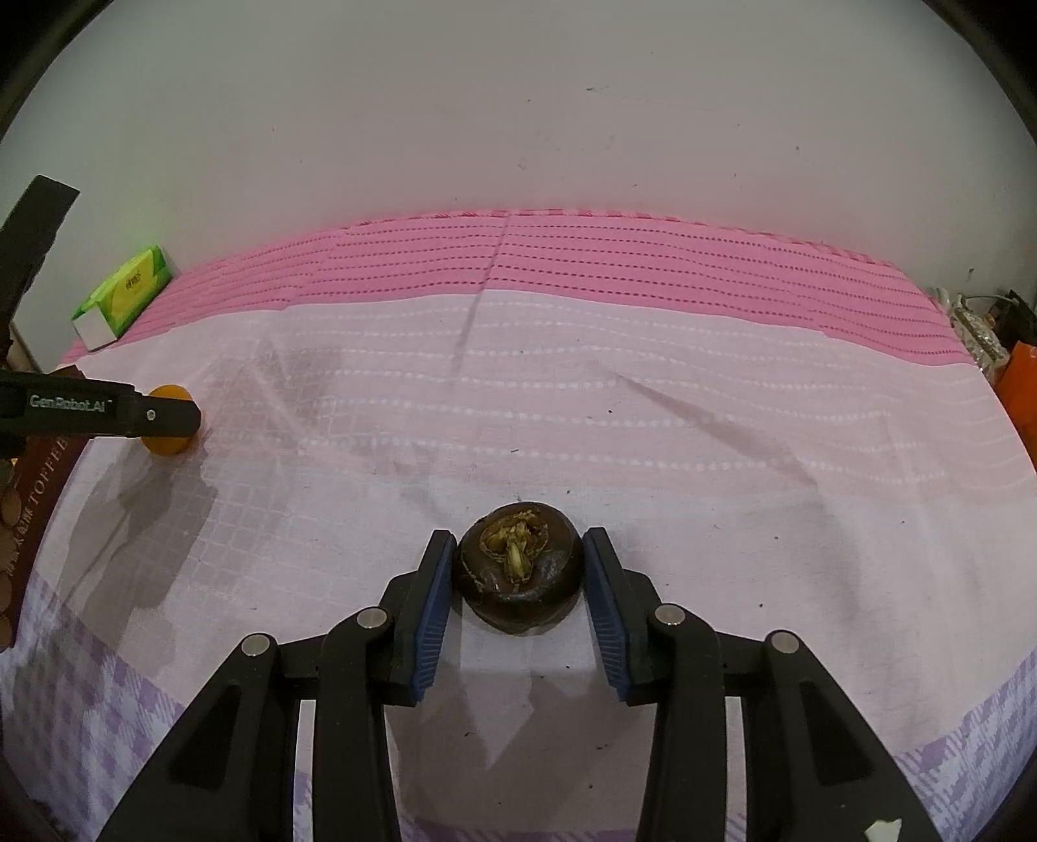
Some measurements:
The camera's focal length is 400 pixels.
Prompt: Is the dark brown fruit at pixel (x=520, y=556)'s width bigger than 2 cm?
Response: yes

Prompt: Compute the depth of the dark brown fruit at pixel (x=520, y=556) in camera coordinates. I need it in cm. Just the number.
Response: 10.4

